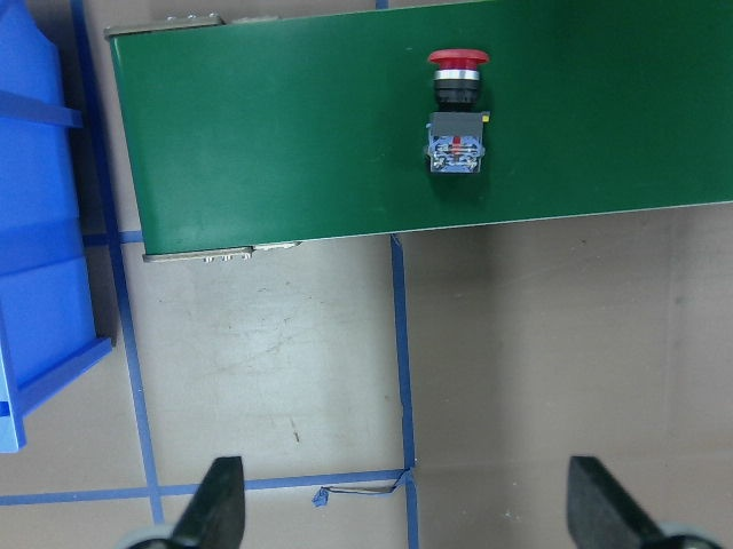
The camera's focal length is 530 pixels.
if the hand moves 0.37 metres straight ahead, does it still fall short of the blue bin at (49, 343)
No
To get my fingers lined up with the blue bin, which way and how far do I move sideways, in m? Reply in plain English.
Around 0.250 metres to the left.
